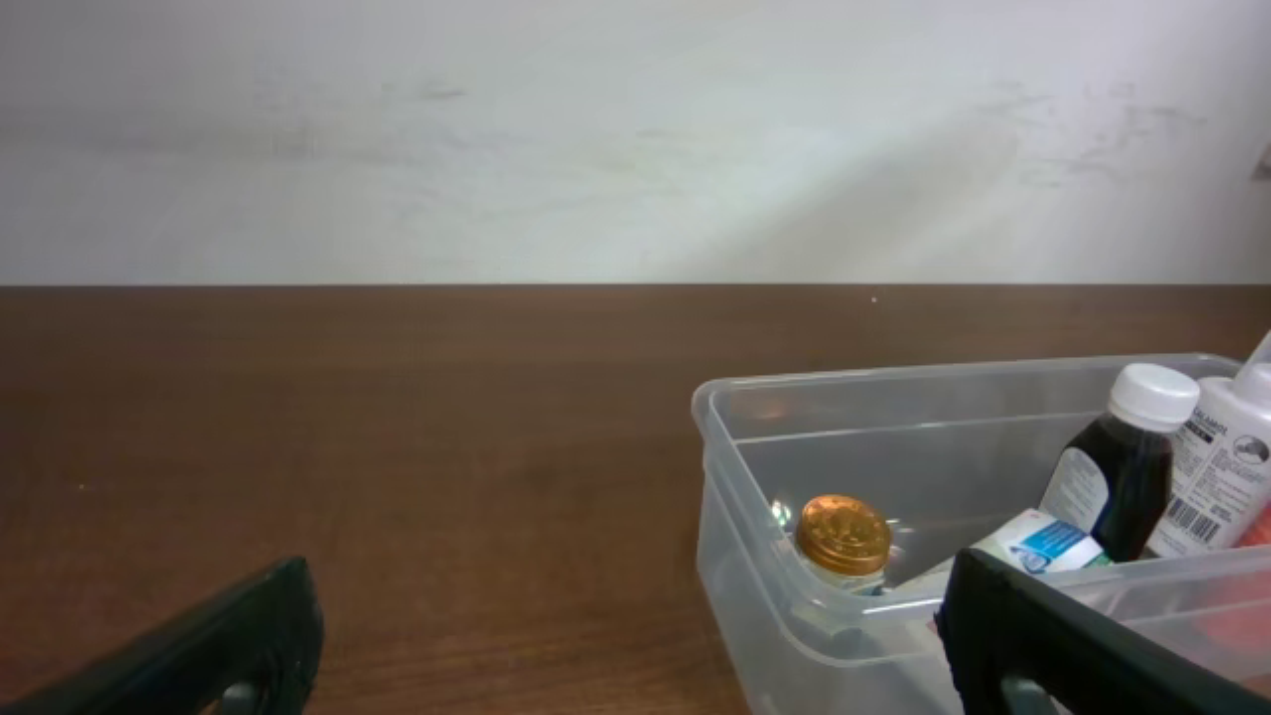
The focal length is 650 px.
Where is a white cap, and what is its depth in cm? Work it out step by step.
Position in the image: (1154, 398)
Edges: (1143, 428), (1163, 368)
Span in pixels = sqrt((1163 - 1143)^2 + (428 - 368)^2) = 63 px
Real span ≈ 3.0 cm
Depth = focal length * real span / span in pixels = 650 * 3.0 / 63 = 31.0 cm
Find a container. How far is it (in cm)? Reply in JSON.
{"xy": [934, 439], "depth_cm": 34.3}
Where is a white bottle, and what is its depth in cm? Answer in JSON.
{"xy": [1220, 497], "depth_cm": 31.8}
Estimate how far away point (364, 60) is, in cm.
50.6
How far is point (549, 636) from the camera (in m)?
0.29
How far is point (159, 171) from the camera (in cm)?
51.8
